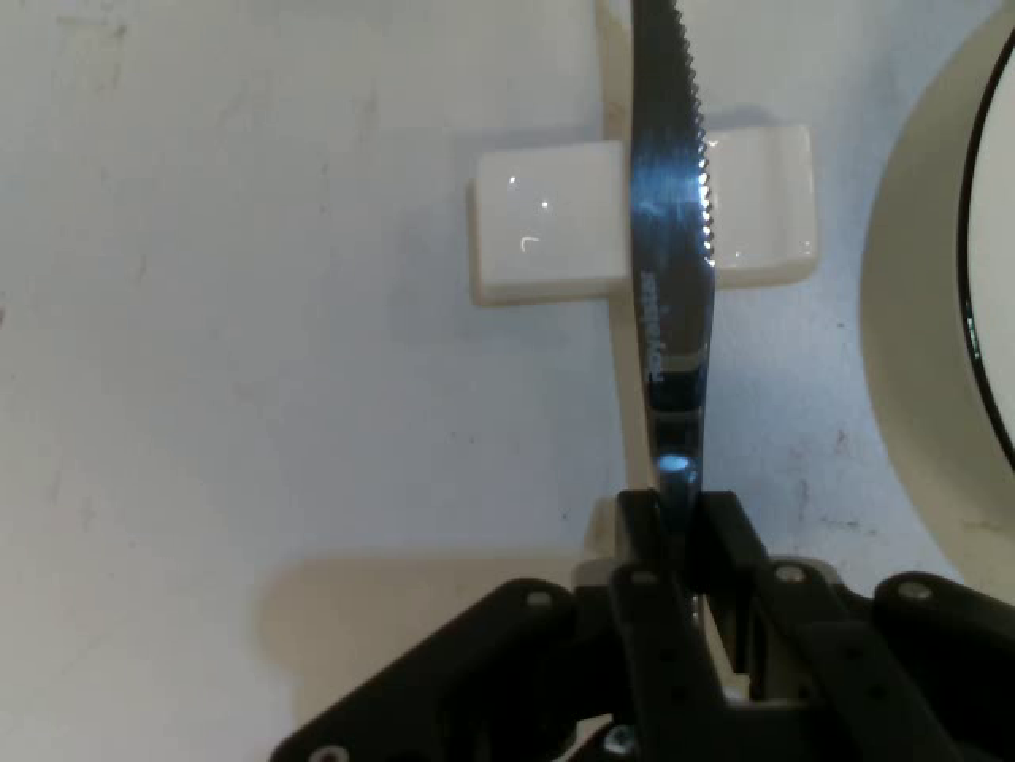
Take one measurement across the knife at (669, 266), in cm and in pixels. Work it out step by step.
Real span ~ 1.4 cm
Edges: (631, 268), (714, 265)
Span in the image = sqrt((714 - 631)**2 + (268 - 265)**2) = 83 px
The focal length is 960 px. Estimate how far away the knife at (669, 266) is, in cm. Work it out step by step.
Depth = focal length * real span / span in the image = 960 * 1.4 / 83 = 16.2 cm
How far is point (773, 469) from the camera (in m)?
0.22
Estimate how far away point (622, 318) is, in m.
0.22
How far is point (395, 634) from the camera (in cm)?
22.4
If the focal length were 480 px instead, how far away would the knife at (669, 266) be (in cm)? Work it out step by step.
Depth = focal length * real span / span in the image = 480 * 1.4 / 83 = 8.1 cm
